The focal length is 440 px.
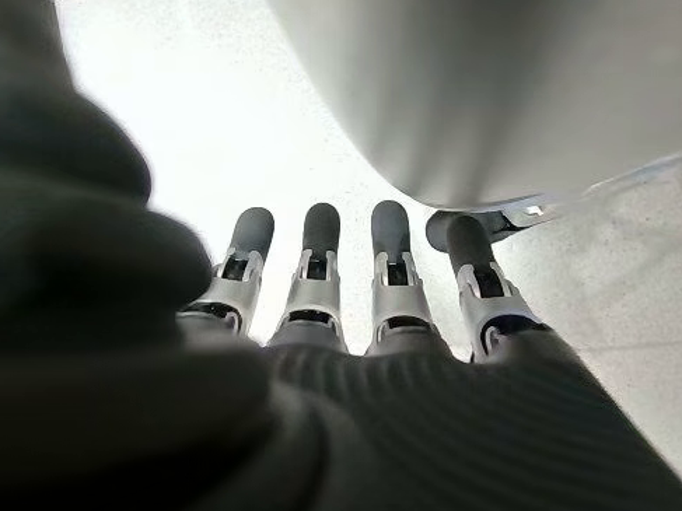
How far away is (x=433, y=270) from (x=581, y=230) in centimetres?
18.2

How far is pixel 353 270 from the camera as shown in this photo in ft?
2.040

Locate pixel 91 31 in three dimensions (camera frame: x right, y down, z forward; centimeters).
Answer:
(-42.4, -38.2, 70.6)

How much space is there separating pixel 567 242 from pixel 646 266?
3.29 inches

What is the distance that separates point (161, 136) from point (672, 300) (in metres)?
0.726

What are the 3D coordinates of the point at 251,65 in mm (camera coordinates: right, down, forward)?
(-139, -296, 649)

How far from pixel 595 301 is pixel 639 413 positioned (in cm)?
13.2

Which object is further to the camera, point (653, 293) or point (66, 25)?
point (66, 25)

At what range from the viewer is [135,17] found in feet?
2.263

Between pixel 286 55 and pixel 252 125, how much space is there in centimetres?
11.8

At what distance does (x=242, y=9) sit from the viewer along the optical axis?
2.128ft

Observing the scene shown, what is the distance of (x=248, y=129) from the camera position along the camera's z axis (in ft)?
2.145

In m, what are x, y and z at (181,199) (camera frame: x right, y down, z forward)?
(-0.253, -0.090, 0.682)

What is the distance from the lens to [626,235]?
54.5 centimetres

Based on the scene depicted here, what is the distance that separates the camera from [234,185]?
66.1 cm

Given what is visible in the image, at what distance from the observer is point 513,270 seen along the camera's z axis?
57.8cm

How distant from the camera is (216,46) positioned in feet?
2.170

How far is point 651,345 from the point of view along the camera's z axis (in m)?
0.550

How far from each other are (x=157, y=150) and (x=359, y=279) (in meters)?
0.387
